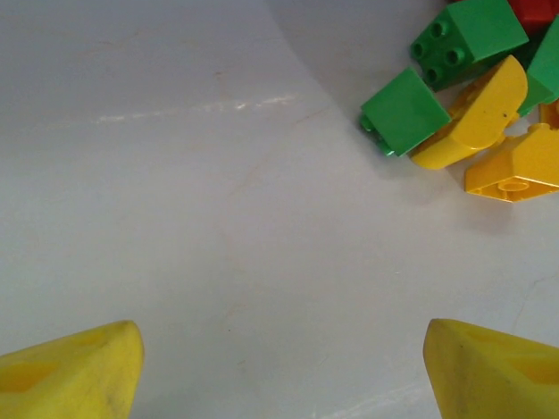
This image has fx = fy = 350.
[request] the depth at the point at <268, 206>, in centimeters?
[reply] I'd say 16.3 centimeters.
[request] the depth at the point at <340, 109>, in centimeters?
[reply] I'd say 18.2 centimeters.
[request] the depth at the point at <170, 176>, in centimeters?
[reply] I'd say 15.6 centimeters.
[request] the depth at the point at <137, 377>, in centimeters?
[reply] I'd say 9.3 centimeters.
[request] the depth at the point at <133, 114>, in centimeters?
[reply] I'd say 15.7 centimeters.
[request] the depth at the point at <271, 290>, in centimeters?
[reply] I'd say 15.5 centimeters.
